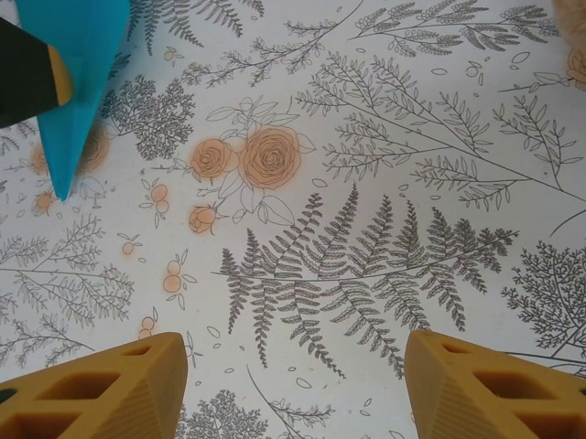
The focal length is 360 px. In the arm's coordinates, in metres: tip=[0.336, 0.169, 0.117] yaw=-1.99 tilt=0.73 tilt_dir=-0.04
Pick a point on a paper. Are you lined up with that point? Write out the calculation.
Paper: at (314, 182)
Going straight down, the gripper lands at: (358, 322)
Error right in the image: about -0.022 m
Error up in the image: about 0.078 m
Image right, in the arm's axes = (cos(yaw), sin(yaw)) = (cos(-1.99), sin(-1.99)) = (-0.407, -0.913)
Image up, in the arm's axes = (-sin(yaw), cos(yaw)) = (0.913, -0.407)
Move = error right * image right + error up * image up = -0.022 * (-0.407, -0.913) + 0.078 * (0.913, -0.407) = (0.080, -0.012) m
New position = tip + move = (0.336, 0.169) + (0.080, -0.012) = (0.416, 0.157) m
Distance to move = sqrt(0.080^2 + (-0.012)^2) = 0.081 m
Lined up (within 0.02 m)? 0.081 >= 0.02, so no
